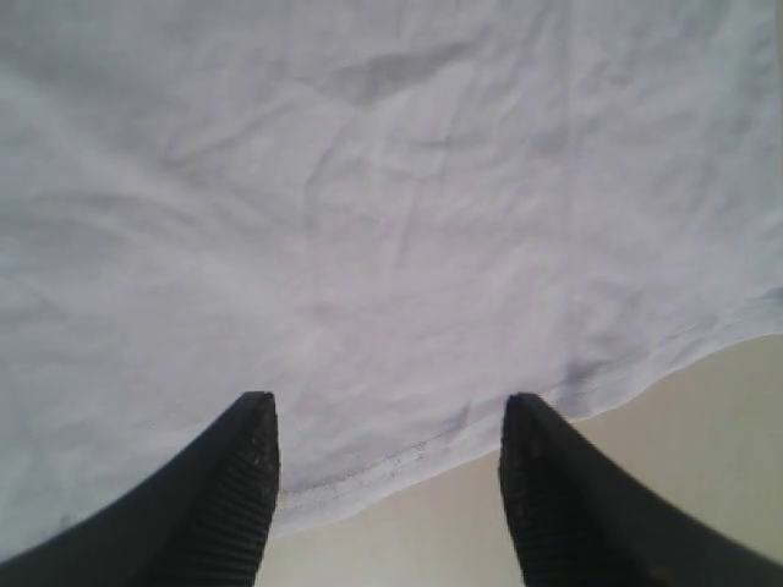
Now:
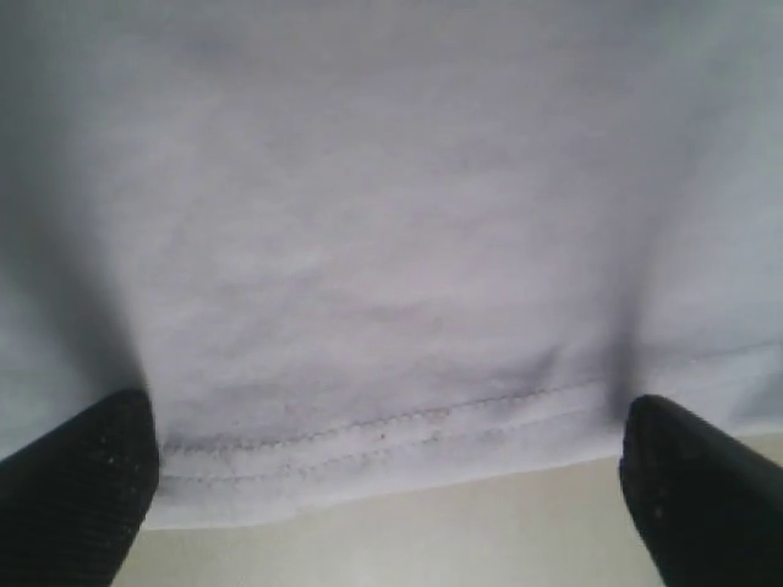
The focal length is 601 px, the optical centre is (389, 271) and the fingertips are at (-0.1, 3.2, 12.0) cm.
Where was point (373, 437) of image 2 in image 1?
[395, 462]
